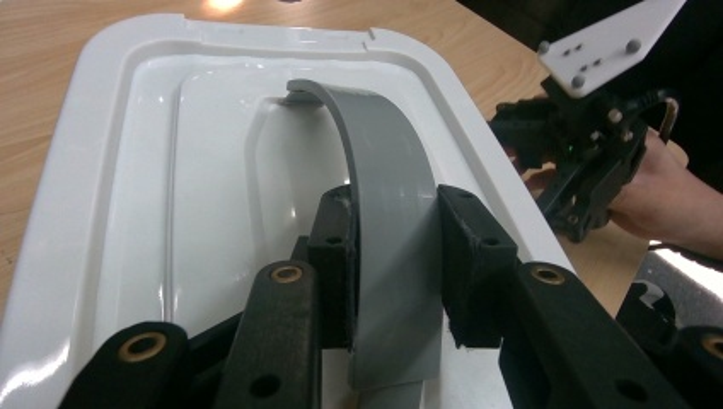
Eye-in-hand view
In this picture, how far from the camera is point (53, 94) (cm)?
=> 31.0
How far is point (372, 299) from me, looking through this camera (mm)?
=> 85
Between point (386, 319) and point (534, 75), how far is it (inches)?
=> 20.4
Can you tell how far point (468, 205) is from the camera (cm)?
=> 9.1
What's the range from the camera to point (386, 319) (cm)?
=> 8.6
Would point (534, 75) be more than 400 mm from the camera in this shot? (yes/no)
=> yes
